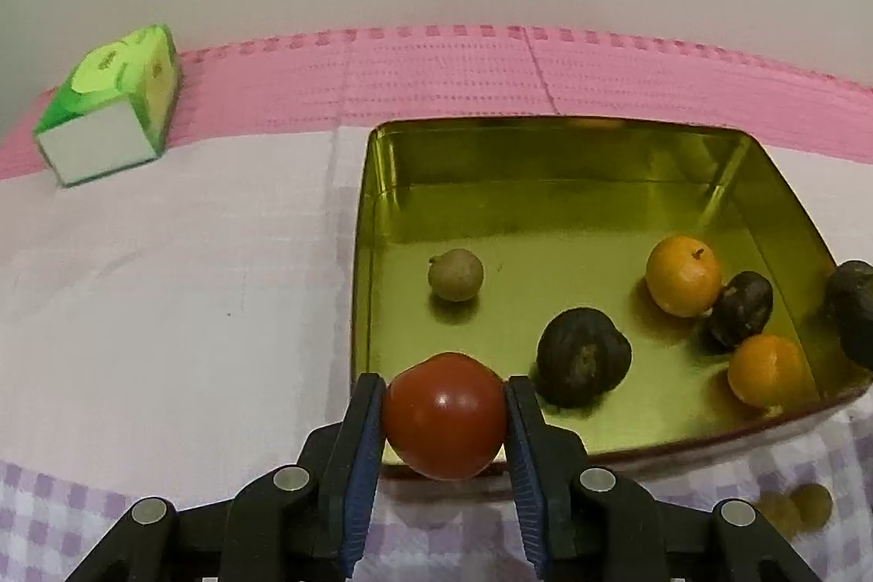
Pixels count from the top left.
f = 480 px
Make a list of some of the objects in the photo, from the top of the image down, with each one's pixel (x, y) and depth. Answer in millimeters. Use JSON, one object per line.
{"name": "green tissue pack", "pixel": [112, 112], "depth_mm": 262}
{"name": "gold rectangular tray", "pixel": [560, 214], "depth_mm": 267}
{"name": "orange fruit", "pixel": [683, 274], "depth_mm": 205}
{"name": "orange fruit", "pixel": [764, 371], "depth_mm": 173}

